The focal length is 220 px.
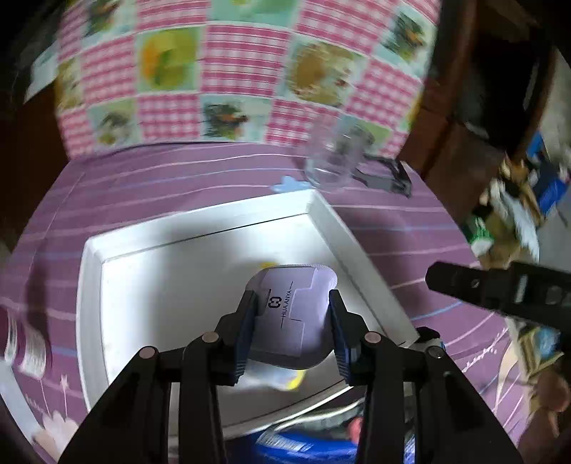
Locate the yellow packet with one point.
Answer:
(266, 265)

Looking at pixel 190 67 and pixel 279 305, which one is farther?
pixel 190 67

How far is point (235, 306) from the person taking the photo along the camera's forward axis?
0.183 metres

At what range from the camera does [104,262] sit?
0.177m

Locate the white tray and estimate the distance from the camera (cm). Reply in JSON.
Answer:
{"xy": [339, 228], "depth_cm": 21.9}

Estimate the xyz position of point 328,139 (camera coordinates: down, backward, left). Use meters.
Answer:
(-0.127, -0.255, -0.049)

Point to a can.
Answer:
(25, 346)

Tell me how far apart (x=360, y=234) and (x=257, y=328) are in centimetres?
20.0

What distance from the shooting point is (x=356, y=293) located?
0.207 m

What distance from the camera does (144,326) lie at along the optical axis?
15.2 centimetres

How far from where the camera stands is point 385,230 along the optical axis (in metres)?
0.279

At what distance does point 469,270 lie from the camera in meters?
0.078

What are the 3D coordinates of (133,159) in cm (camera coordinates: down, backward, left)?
(-15.0, -30.8, 29.2)

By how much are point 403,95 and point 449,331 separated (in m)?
0.383

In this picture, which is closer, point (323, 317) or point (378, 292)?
point (323, 317)

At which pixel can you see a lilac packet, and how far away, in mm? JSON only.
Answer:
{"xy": [293, 318], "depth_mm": 103}

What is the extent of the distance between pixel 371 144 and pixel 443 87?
9.10 inches

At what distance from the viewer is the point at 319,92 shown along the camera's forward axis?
296mm

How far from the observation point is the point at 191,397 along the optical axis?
4.5 centimetres

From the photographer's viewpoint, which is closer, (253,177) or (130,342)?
(130,342)

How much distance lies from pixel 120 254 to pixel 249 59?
310 millimetres
